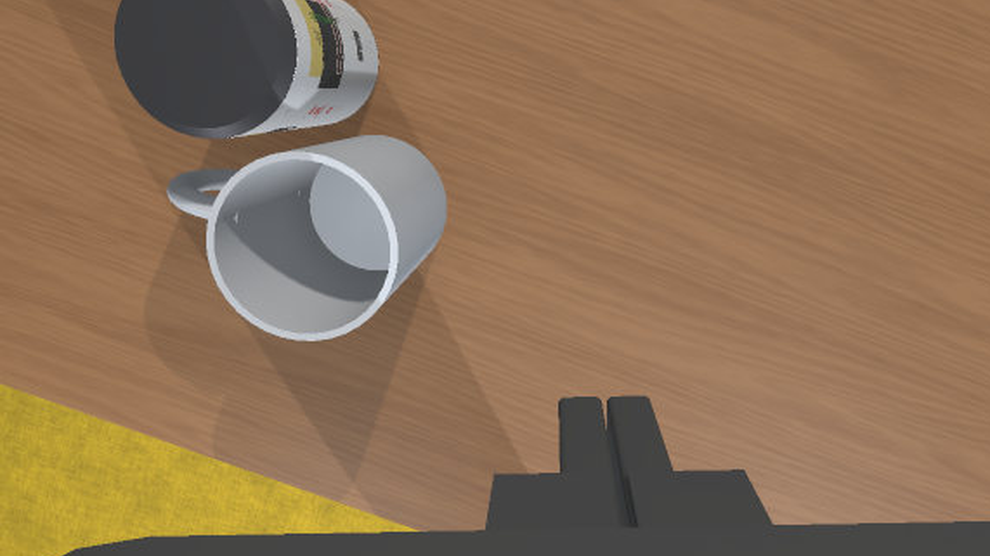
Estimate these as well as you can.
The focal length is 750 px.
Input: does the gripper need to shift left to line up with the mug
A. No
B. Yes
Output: B. Yes
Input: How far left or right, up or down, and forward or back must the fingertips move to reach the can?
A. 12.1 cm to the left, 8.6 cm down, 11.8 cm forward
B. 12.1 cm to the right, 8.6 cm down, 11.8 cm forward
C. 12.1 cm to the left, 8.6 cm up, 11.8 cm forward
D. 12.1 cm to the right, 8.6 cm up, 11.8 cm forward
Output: C. 12.1 cm to the left, 8.6 cm up, 11.8 cm forward
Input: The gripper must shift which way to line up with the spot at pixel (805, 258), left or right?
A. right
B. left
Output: A. right
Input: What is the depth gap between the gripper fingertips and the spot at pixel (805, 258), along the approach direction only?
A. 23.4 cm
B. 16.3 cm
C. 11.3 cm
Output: A. 23.4 cm
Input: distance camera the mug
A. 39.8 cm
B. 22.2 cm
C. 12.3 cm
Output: A. 39.8 cm
